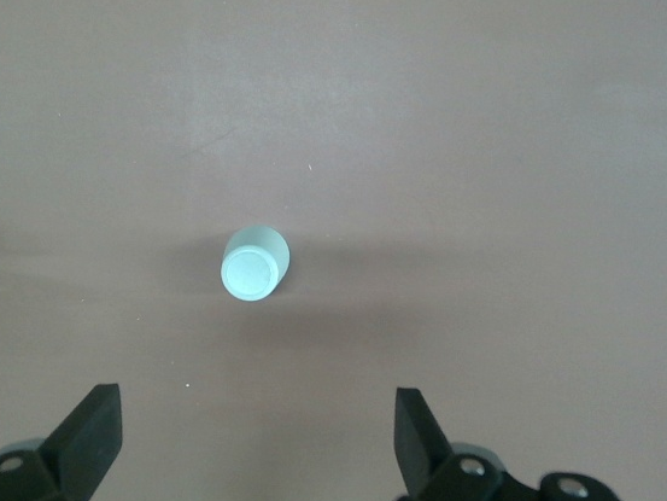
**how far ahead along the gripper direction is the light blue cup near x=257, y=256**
29.4 centimetres or so.

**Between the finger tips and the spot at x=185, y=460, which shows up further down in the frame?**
The spot at x=185, y=460 is further down in the frame.

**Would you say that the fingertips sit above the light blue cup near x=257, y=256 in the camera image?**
No.

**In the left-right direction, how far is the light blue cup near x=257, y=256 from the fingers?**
Approximately 2.2 centimetres left.

